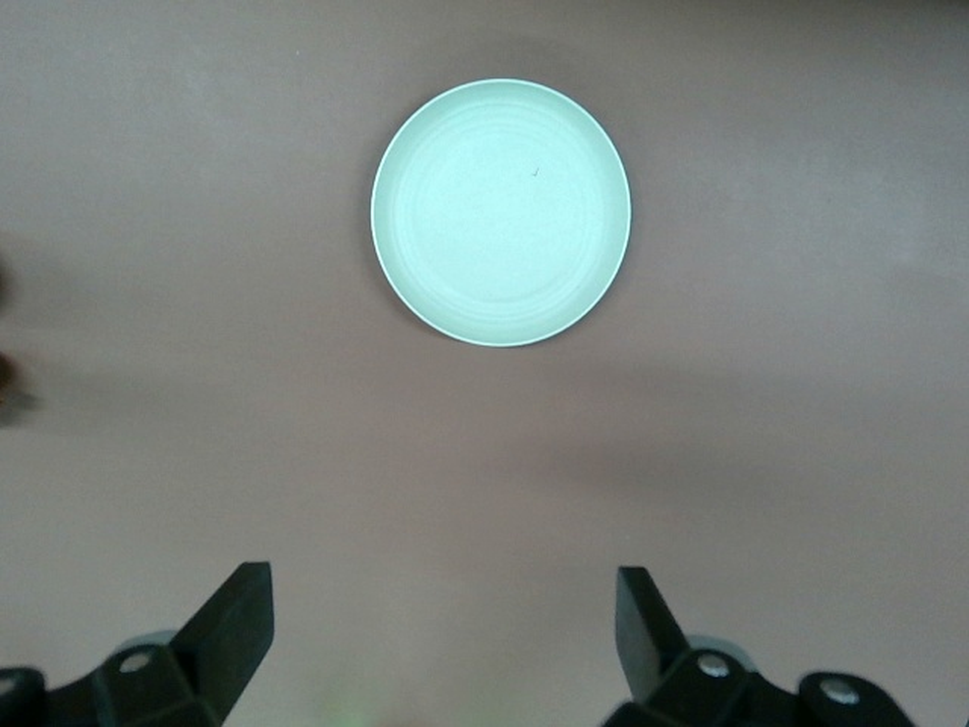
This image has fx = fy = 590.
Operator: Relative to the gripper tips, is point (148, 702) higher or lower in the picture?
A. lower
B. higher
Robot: A
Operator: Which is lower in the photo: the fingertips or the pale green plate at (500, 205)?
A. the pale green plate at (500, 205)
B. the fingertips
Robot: B
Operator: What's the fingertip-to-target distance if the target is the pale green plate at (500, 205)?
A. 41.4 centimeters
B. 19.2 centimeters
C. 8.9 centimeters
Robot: A
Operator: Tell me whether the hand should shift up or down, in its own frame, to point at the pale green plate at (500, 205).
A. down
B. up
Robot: B
